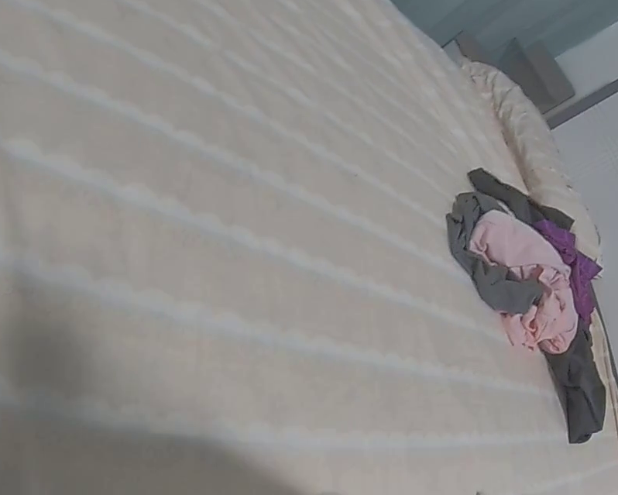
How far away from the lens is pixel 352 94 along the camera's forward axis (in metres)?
0.583

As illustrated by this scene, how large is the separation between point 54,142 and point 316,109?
0.316 m

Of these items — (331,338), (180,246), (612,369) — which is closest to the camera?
(180,246)

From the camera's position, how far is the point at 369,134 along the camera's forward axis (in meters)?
0.559

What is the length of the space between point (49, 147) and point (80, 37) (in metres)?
0.130

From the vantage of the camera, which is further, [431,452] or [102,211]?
[431,452]

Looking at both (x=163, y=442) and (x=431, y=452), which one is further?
(x=431, y=452)

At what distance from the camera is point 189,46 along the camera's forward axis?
39.5cm

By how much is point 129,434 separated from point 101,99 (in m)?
0.252

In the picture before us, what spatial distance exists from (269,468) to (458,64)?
1.397m

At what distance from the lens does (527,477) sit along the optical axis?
0.456 meters

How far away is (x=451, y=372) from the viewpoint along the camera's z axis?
0.436 metres

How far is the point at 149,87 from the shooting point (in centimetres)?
33.6

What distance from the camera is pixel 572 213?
0.962 meters

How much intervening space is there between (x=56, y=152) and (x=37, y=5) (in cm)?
16.9

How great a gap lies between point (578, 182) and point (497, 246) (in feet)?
3.075

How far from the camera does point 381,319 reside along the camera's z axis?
394 mm

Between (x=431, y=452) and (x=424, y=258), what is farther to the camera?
(x=424, y=258)

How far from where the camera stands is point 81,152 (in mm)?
267

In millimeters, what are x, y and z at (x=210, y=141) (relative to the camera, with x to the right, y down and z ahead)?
(-88, -96, 354)

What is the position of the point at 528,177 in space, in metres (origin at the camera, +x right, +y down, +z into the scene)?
(0.573, -0.199, 0.981)

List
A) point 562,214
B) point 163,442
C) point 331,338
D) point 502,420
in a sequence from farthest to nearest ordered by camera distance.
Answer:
point 562,214, point 502,420, point 331,338, point 163,442

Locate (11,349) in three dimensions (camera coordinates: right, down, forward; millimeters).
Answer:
(-163, 50, 185)
